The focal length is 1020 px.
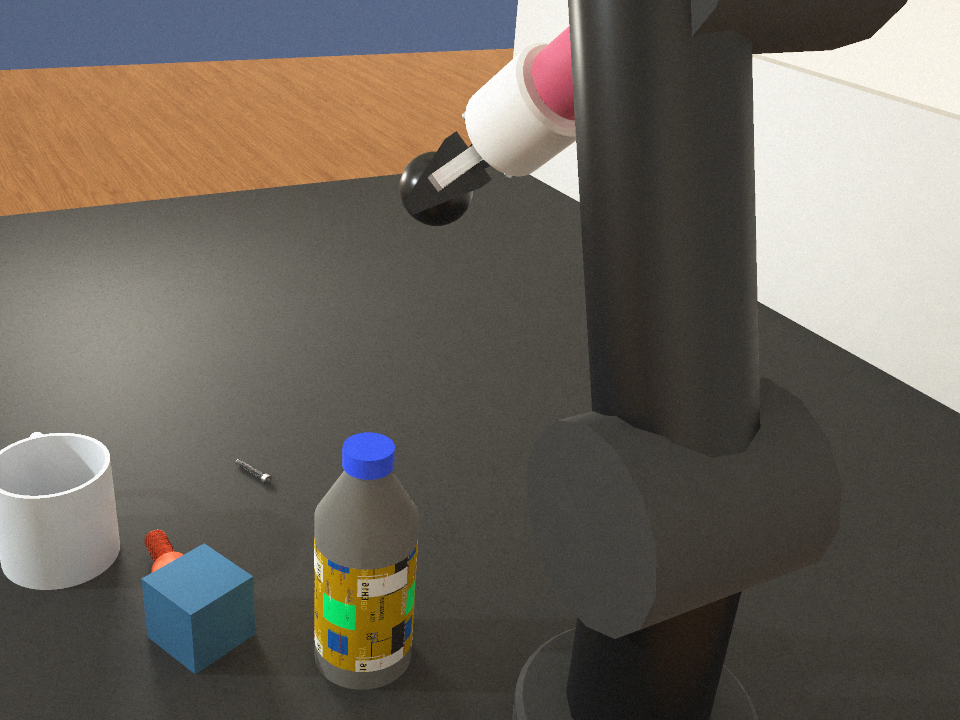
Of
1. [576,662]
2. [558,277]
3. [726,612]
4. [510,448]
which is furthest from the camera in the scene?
[558,277]

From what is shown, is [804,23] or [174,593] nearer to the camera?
[804,23]

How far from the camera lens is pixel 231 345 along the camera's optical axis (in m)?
1.02

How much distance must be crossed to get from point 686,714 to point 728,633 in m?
0.05

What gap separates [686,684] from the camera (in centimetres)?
53.6

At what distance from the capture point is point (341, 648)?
24.48 inches

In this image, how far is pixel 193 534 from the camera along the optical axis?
0.76 meters

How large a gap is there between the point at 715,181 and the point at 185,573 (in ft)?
1.35

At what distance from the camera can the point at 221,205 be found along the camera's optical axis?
1373mm

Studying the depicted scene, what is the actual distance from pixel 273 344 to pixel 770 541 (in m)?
0.65

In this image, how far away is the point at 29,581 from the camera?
690 mm

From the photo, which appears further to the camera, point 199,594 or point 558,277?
point 558,277

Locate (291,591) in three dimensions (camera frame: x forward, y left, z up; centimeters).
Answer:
(71.0, 13.2, -16.2)

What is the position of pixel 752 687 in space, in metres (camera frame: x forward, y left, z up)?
(0.662, -0.177, -0.213)

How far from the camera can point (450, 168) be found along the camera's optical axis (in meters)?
0.60

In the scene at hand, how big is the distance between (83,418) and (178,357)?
0.13 meters

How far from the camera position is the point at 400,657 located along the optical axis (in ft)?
2.10
